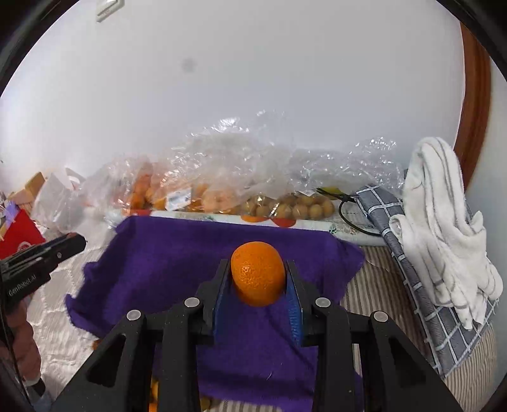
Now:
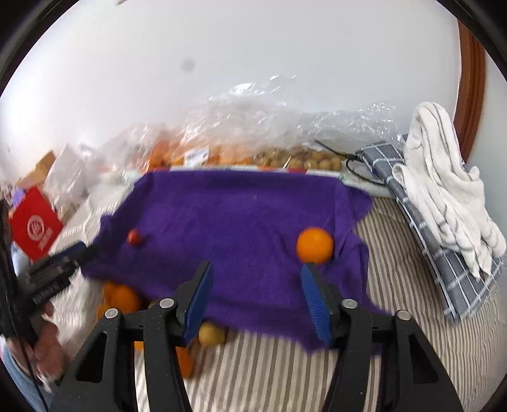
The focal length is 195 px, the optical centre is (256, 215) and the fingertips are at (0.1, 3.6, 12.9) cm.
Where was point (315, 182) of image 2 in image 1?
[303, 236]
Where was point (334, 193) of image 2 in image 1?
[324, 247]
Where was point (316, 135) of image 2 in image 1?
[308, 180]
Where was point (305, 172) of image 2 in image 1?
[293, 224]
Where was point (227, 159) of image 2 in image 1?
[210, 206]
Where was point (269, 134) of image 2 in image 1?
[255, 177]
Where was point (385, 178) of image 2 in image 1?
[381, 230]
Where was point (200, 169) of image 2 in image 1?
[182, 216]
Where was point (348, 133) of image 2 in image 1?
[343, 177]
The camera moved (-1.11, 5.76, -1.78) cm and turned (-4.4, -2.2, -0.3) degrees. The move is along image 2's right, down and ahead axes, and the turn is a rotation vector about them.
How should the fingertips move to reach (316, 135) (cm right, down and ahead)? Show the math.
Same point in image 1: (308, 180)
Lens distortion: too large to triangulate
Depth ~ 27.1 cm
Right of the camera ~ 9.2 cm
Down from the camera ~ -12.2 cm
From the fingertips = (right, down, depth) - fingertips = (9.2, -12.2, 27.1) - (0.1, 3.6, 12.9) = (9.1, -15.8, 14.2) cm
Would closing now pinch that exact spot? no
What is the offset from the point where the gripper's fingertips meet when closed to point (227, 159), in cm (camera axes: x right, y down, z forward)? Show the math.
Same point in image 1: (210, 206)
Lens distortion: small
Corrected for the turn = (210, 206) rotated by (4.4, 2.2, 0.3) degrees = (218, 191)
Parallax in y = 191 - 159 = 32 px
Pixels from centre = 191 - 215 = -24 px
Depth = (focal length * move down - pixels from centre * move ahead) / parallax = (195 * 5.76 - (-24) * (-1.78)) / 32 = (1123.2 - 42.72) / 32 = 1080.48 / 32 = 33.8 cm
Right of the camera ~ -5.3 cm
Down from the camera ~ -9.9 cm
From the fingertips = (right, down, depth) - fingertips = (-5.3, -9.9, 33.8) - (0.1, 3.6, 12.9) = (-5.4, -13.5, 20.9) cm
Would closing now pinch that exact spot? no
